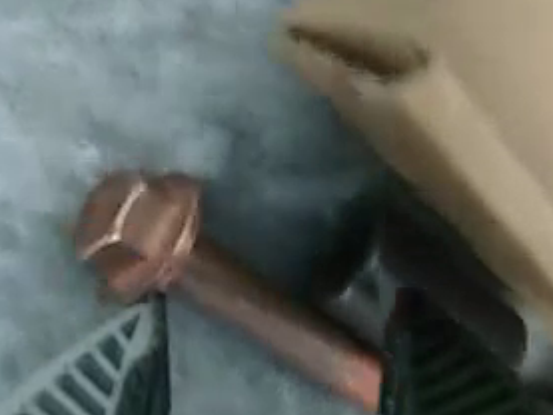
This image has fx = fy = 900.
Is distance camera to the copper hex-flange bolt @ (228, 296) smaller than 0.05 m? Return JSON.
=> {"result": false}
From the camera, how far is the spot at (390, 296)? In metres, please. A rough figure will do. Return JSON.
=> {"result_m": 0.14}
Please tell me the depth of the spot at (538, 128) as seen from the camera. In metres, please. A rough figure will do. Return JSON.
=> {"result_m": 0.15}
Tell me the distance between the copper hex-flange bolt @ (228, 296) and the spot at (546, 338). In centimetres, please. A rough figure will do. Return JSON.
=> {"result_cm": 6}
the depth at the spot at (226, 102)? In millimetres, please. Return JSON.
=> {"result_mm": 136}
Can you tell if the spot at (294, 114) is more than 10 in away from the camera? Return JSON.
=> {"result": false}
